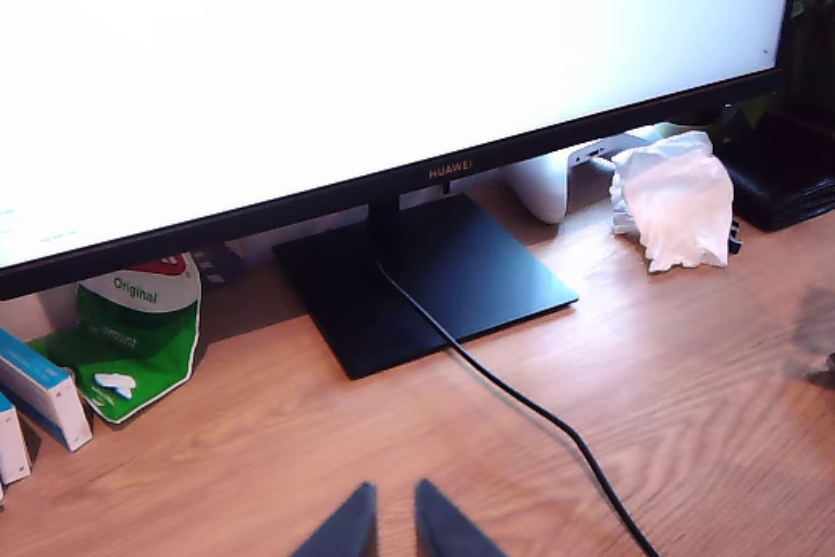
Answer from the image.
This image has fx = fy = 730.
What's the actual width across the crumpled white wrapper?
A. 0.09 meters
B. 0.16 meters
Answer: A
Quick one: depth of the crumpled white wrapper?
A. 0.86 meters
B. 0.57 meters
Answer: B
